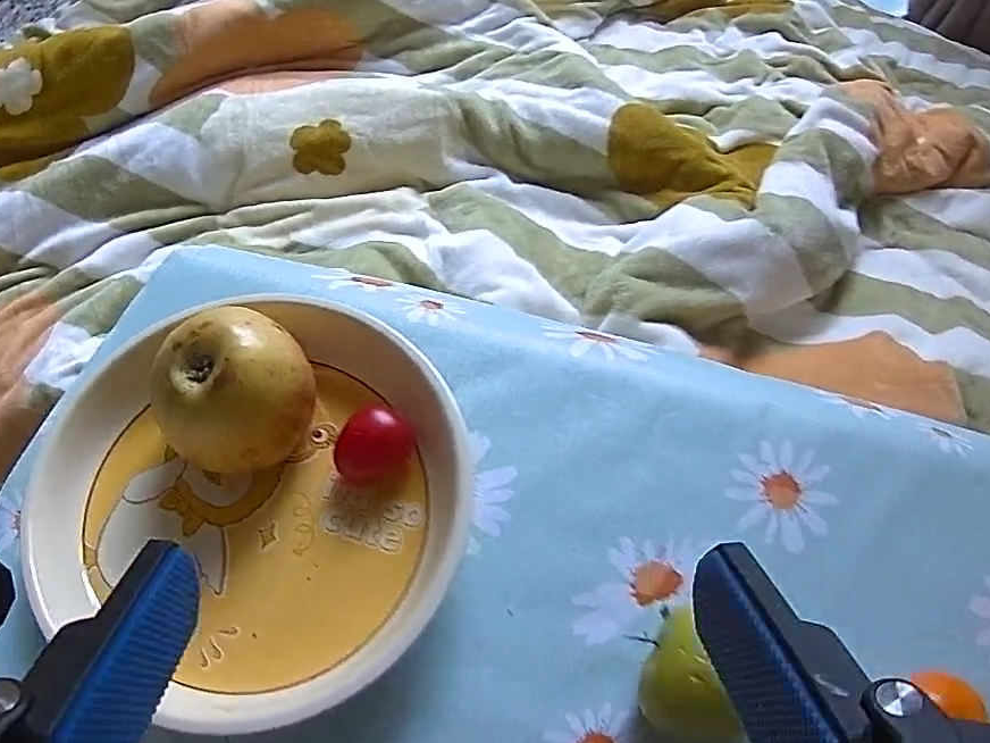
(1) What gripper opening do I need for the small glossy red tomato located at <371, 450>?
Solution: Around 3.0 cm
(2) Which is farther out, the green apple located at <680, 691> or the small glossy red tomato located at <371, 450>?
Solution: The small glossy red tomato
